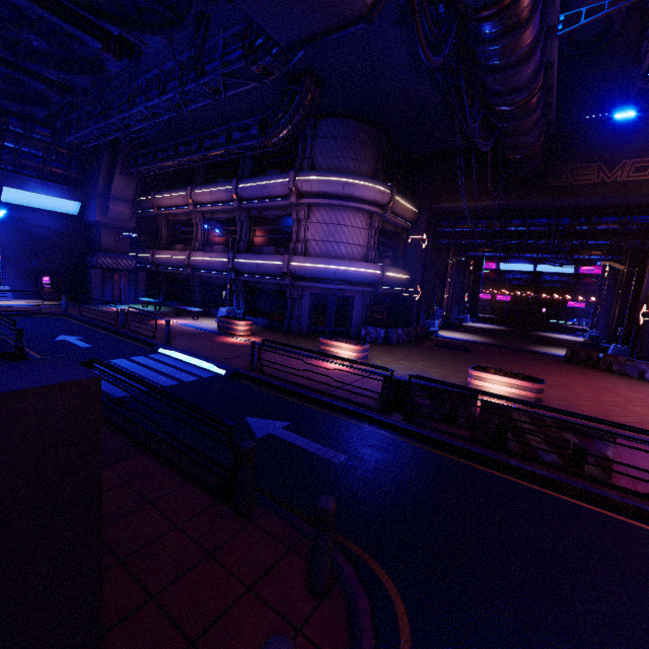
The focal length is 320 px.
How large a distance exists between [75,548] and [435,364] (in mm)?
14721

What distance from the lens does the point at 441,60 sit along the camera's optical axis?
27.0ft

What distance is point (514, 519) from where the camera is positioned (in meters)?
5.36

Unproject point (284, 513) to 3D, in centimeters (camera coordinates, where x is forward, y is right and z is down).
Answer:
(476, -59, 278)

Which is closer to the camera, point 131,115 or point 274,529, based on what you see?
point 274,529

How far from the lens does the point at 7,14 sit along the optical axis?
38.9 ft

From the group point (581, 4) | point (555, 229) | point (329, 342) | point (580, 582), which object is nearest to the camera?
point (580, 582)

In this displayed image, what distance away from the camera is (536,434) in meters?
7.15

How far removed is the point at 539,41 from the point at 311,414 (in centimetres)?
1287

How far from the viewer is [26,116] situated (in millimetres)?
20547

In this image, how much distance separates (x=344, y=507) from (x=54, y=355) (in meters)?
12.5

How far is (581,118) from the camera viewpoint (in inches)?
664

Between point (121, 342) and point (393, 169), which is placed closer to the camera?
point (121, 342)

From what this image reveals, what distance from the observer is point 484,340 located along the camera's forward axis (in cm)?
2469

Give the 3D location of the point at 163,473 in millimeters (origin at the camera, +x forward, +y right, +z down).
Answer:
(5449, -2699, 2495)

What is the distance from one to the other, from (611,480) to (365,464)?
491 cm

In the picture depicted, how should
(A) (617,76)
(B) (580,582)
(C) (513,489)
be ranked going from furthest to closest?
1. (A) (617,76)
2. (C) (513,489)
3. (B) (580,582)

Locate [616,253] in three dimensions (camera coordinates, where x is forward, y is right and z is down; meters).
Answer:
(27.48, 24.69, -6.06)

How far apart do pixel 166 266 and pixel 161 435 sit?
23.4 meters

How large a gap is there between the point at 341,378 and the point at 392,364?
3.70 m

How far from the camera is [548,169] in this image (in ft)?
62.0

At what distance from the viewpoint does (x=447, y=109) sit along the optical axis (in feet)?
54.8
